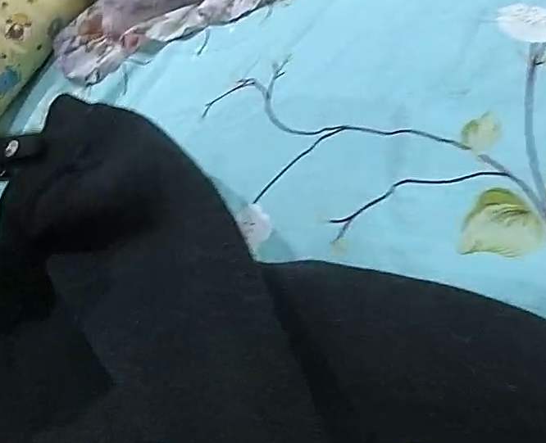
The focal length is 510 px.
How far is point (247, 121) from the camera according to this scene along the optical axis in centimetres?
28.1

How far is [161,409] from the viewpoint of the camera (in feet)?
0.536

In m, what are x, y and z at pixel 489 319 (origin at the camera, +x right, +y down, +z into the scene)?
(0.063, 0.027, 0.136)

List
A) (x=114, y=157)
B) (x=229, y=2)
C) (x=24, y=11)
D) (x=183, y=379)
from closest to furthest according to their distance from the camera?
(x=183, y=379) < (x=114, y=157) < (x=229, y=2) < (x=24, y=11)

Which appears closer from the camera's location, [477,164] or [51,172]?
[477,164]

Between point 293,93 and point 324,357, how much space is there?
16.4 centimetres

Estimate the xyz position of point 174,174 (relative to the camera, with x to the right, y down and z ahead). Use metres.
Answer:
(-0.043, -0.022, 0.219)

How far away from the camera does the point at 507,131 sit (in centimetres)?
18.4

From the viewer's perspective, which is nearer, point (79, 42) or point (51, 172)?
point (51, 172)

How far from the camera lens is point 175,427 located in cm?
15.8

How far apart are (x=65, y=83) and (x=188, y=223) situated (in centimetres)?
35.6

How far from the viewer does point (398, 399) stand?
135mm

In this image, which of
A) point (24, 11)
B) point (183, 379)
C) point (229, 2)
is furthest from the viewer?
point (24, 11)

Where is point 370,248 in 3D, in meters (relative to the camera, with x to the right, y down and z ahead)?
(0.037, 0.010, 0.190)

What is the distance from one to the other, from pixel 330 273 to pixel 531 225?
7.2 cm

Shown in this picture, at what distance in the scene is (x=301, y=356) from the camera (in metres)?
0.155

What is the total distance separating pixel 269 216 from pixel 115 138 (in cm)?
8.9

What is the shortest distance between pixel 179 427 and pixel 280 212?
0.107m

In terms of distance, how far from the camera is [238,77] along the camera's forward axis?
0.313 metres

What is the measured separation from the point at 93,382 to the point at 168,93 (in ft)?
0.727

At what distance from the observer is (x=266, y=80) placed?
0.294m

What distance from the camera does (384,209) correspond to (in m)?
0.197

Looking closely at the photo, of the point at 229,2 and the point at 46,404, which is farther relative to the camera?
the point at 229,2
